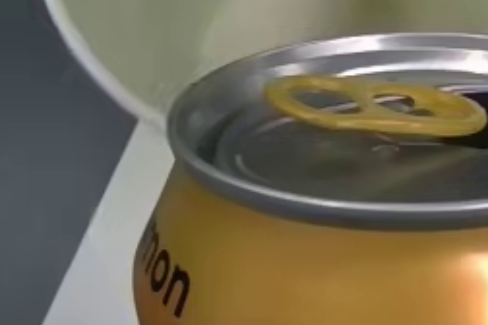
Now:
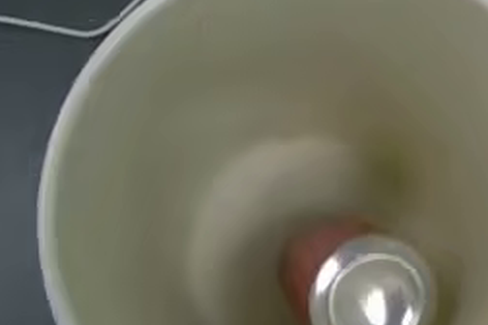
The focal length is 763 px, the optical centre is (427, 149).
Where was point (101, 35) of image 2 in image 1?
out of view
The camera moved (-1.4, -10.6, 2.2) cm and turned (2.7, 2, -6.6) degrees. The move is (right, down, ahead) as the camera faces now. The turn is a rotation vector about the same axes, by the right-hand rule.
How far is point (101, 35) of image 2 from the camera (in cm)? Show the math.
Same point in image 1: out of view, so can't triangulate
Depth ≈ 130.6 cm
